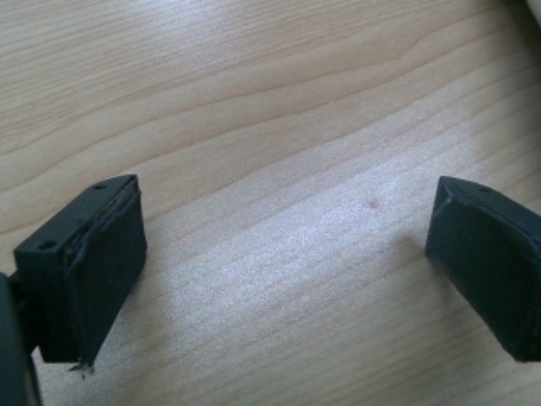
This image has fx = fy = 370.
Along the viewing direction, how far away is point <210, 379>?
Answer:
9.3 cm
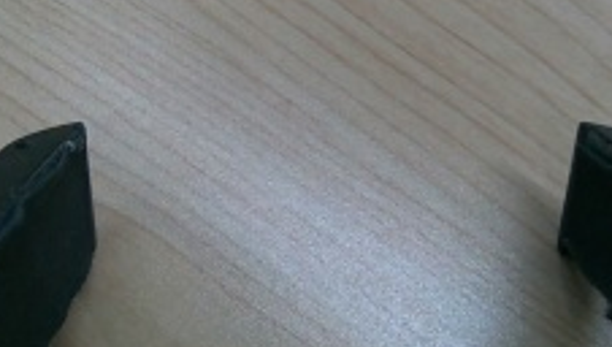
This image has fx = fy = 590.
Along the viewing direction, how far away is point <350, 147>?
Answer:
11.2 cm
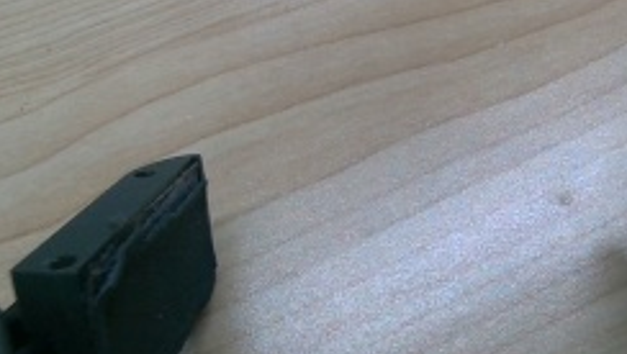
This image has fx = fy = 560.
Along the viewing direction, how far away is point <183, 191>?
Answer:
8.9 cm
